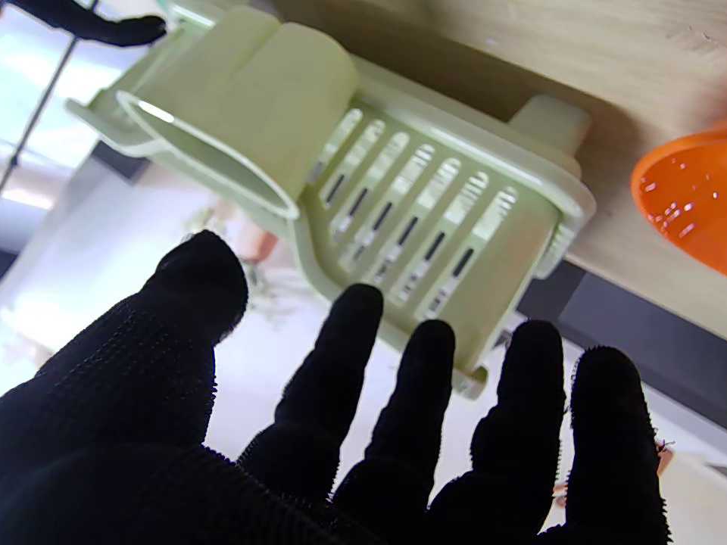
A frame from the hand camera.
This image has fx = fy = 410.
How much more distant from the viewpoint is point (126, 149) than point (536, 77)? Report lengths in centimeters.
6.2 cm behind.
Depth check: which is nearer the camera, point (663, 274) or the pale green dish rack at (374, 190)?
That's the pale green dish rack at (374, 190).
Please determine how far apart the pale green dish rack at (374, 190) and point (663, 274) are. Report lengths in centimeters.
They're about 33.0 cm apart.
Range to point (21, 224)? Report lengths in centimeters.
Close to 240.4 cm.
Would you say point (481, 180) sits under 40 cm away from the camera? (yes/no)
Yes
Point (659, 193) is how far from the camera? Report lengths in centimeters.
Somewhere near 21.5 cm.
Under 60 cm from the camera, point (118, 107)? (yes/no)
Yes
